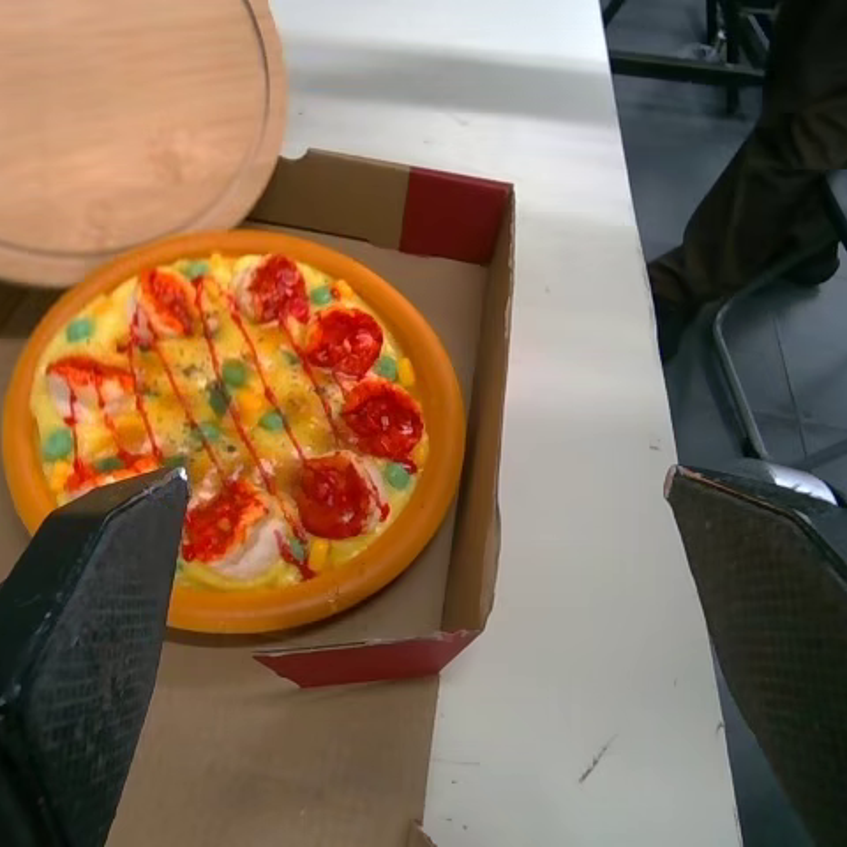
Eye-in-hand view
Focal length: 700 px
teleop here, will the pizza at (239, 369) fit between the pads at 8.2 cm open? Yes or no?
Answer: No.
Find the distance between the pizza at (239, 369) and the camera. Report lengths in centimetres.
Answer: 26.7 cm.
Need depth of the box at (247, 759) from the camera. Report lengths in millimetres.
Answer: 200 mm.
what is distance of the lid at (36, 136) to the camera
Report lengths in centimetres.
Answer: 27.5 cm.
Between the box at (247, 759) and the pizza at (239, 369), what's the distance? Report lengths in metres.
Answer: 0.136 m.
